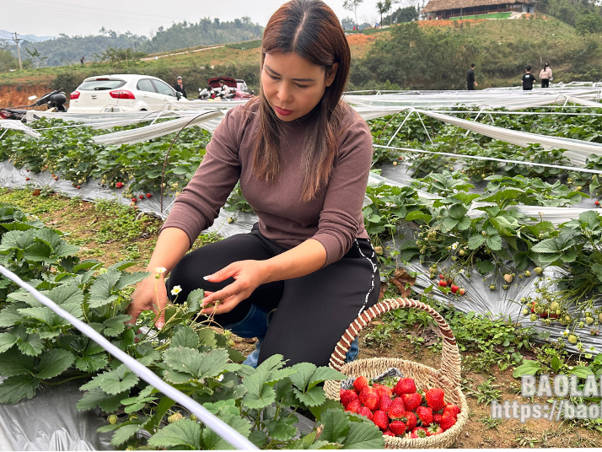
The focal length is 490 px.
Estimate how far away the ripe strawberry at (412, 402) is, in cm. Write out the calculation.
Opposite edges: (400, 397), (422, 397)
Real size: about 6.9 cm
Size in pixels = 422 - 400 = 22 px
Depth = focal length * real size / size in pixels = 490 * 6.9 / 22 = 153.7 cm
